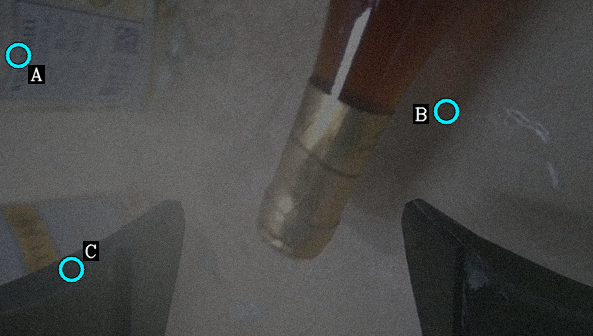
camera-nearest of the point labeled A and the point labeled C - The point labeled C
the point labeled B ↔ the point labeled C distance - 138 millimeters
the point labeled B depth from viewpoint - 179 millimeters
